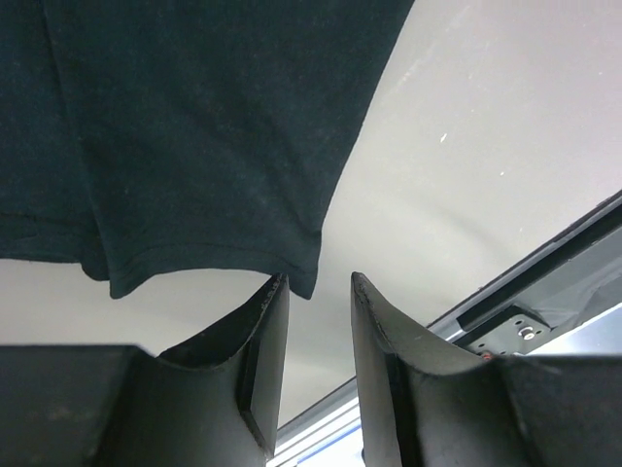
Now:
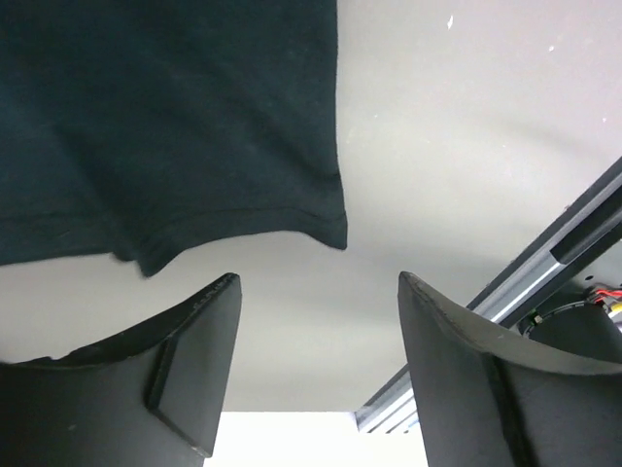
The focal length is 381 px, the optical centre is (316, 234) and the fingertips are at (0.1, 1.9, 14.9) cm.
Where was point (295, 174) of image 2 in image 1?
[290, 228]
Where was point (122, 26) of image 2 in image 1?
[187, 71]
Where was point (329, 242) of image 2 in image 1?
[298, 291]
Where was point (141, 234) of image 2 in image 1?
[126, 256]
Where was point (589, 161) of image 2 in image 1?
[498, 255]
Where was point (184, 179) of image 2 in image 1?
[183, 210]
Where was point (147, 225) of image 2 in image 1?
[133, 246]
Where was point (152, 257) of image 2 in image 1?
[128, 278]
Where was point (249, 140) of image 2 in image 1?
[261, 192]
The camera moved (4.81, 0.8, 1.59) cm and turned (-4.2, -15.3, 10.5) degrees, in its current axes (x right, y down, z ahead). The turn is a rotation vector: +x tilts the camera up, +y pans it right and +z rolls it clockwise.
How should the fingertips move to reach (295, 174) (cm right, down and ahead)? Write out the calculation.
Same point in image 1: (290, 228)
Lens distortion: small
With the camera's turn undone = (290, 228) rotated by (4.2, 15.3, -10.5) degrees = (389, 195)
Disparity in x = 389 - 295 = 94 px
Pixels from centre = 389 - 316 = 73 px
Depth = (focal length · move right - pixels from centre · move ahead) / disparity = (381 · 4.81 - 73 · 1.59) / 94 = (1832.61 - 116.07) / 94 = 1716.54 / 94 = 18.3 cm
Right of the camera = (x - centre x) · depth / focal length = (295 - 316) · 18.3 / 381 = -1.0 cm
Down from the camera = (y - centre y) · depth / focal length = (174 - 234) · 18.3 / 381 = -2.9 cm
From the fingertips = (right, down, depth) - fingertips = (-1.0, -2.9, 18.3) - (0.1, 1.9, 14.9) = (-1.1, -4.8, 3.4) cm
Between the fingers? no
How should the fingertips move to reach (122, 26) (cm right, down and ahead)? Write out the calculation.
Same point in image 1: (187, 71)
Lens distortion: small
With the camera's turn undone = (187, 71) rotated by (4.2, 15.3, -10.5) degrees = (262, 65)
Disparity in x = 262 - 122 = 140 px
Pixels from centre = 262 - 316 = -54 px
Depth = (focal length · move right - pixels from centre · move ahead) / disparity = (381 · 4.81 - (-54) · 1.59) / 140 = (1832.61 - (-85.86)) / 140 = 1918.47 / 140 = 13.7 cm
Right of the camera = (x - centre x) · depth / focal length = (122 - 316) · 13.7 / 381 = -7.0 cm
Down from the camera = (y - centre y) · depth / focal length = (26 - 234) · 13.7 / 381 = -7.5 cm
From the fingertips = (right, down, depth) - fingertips = (-7.0, -7.5, 13.7) - (0.1, 1.9, 14.9) = (-7.1, -9.4, -1.2) cm
Between the fingers? no
